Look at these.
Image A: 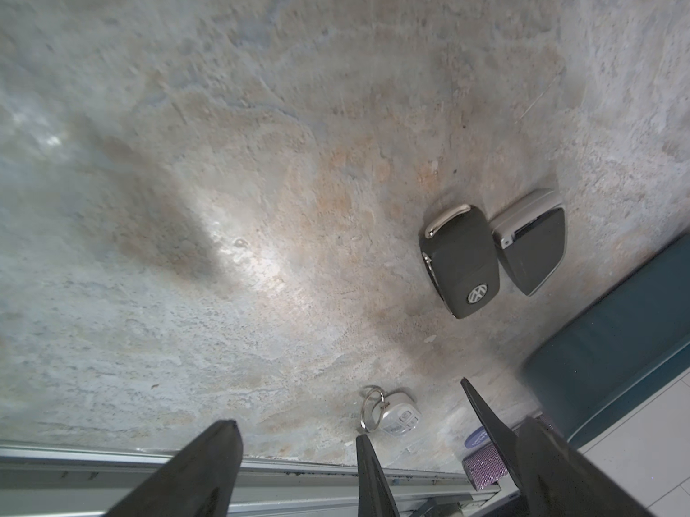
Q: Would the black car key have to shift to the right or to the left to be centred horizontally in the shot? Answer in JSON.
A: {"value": "left"}
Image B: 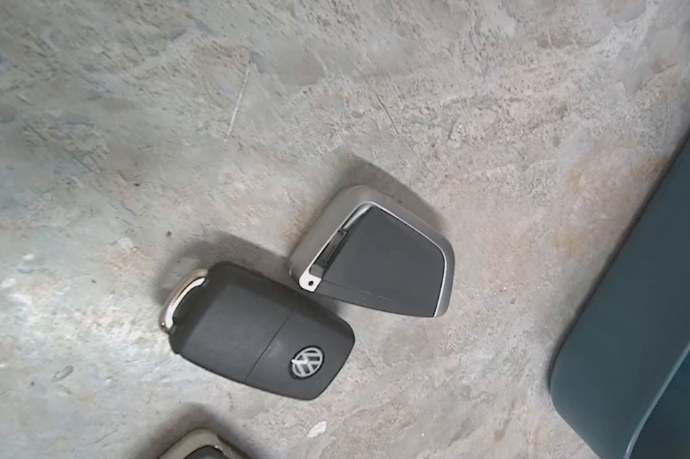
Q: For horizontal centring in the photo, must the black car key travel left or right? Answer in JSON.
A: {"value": "right"}
